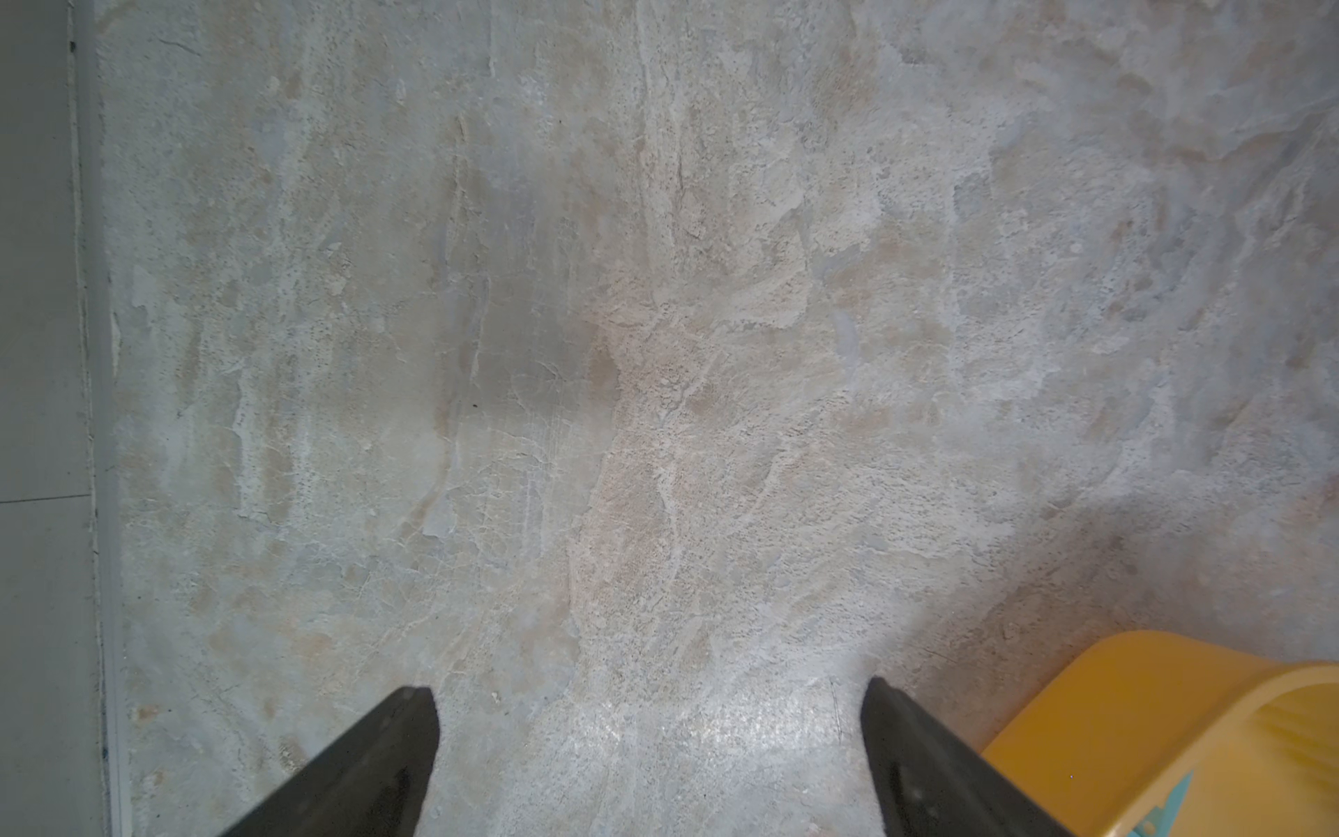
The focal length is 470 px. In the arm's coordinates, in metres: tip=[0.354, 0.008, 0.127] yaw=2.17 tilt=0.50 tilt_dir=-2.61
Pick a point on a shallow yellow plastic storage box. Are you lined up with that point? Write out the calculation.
Shallow yellow plastic storage box: pixel (1164, 710)
Going straight down, the gripper lands at: (646, 563)
Offset right in the image ≈ 0.175 m
Offset up in the image ≈ -0.037 m
Image right, in the arm's axes = (cos(yaw), sin(yaw)) = (cos(2.17), sin(2.17)) = (-0.564, 0.826)
Image up, in the arm's axes = (-sin(yaw), cos(yaw)) = (-0.826, -0.564)
Move = offset right × image right + offset up × image up = 0.175 × (-0.564, 0.826) + (-0.037) × (-0.826, -0.564) = (-0.068, 0.165) m
Goal = tip + move = (0.354, 0.008) + (-0.068, 0.165) = (0.286, 0.173) m
Length of the move = √((-0.068)² + 0.165²) = 0.178 m
Lined up (within 0.02 m)? 0.178 ≥ 0.02, so no
